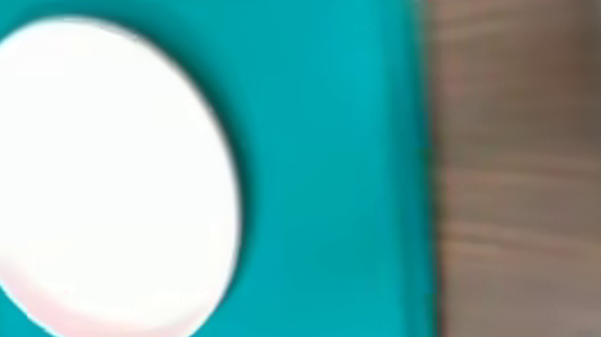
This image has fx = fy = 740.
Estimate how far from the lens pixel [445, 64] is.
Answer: It's 12.8 inches away.
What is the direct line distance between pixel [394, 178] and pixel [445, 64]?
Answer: 2.2 inches
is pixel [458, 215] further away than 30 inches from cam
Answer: no
